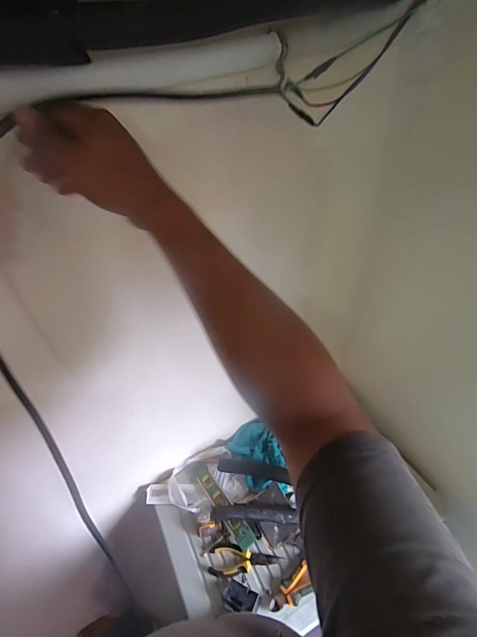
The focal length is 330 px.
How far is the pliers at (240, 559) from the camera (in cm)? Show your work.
Opposite edges: (215, 547), (278, 563)
Physical size parallel to the image plane ≈ 14.0 cm
Size in the image = √((278 - 215)² + (563 - 547)²) = 65 px
Depth = focal length × physical size / size in the image = 330 × 14.0 / 65 = 71.1 cm
